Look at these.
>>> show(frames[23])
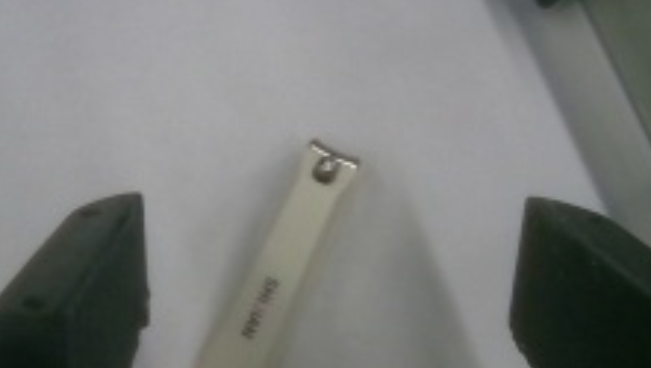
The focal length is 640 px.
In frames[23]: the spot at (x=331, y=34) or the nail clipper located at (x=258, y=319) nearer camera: nail clipper located at (x=258, y=319)
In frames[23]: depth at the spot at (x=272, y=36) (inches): 6
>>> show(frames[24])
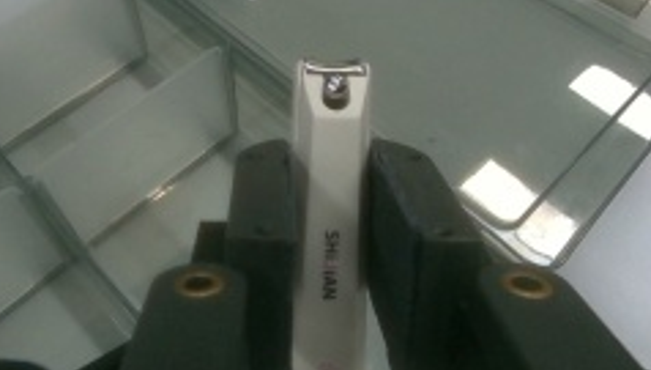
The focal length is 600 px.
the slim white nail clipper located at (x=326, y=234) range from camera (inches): 3
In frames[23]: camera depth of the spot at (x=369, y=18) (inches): 6
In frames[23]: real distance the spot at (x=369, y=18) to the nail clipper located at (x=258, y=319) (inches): 3
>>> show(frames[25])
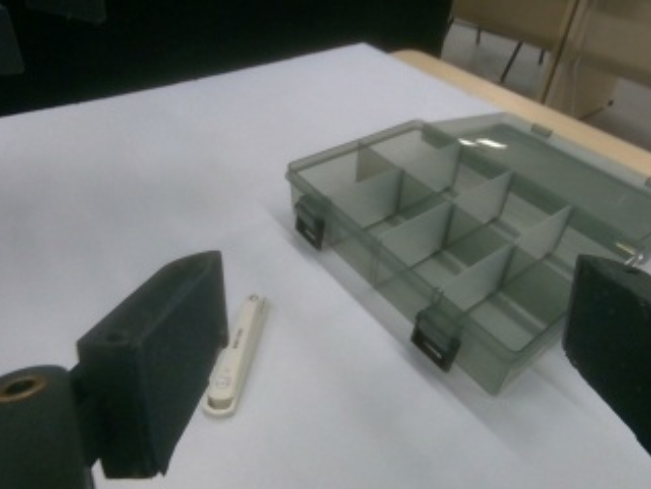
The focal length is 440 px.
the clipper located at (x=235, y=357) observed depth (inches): 9
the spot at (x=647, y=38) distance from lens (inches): 52
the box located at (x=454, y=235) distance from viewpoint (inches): 11
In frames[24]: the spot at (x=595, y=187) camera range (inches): 7
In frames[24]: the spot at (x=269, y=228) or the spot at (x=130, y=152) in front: spot at (x=269, y=228)
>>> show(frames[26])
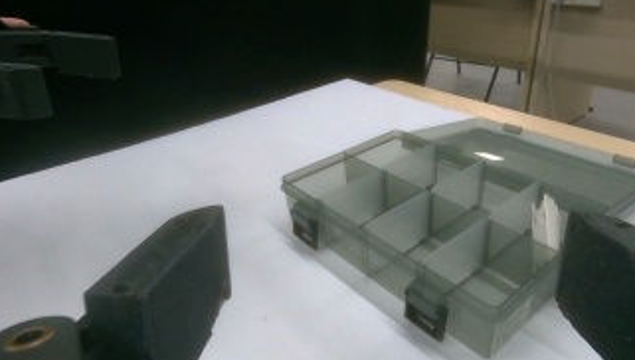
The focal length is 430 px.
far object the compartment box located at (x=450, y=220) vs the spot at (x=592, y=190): spot at (x=592, y=190)
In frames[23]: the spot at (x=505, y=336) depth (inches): 5
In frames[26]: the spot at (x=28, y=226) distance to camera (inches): 15
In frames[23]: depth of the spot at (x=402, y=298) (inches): 5
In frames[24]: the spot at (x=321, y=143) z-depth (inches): 3
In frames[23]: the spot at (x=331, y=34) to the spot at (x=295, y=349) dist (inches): 3
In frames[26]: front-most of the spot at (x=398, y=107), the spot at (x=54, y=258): spot at (x=54, y=258)
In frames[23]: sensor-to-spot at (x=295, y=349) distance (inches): 5
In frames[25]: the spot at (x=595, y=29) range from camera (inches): 57
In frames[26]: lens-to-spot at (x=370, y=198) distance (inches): 13
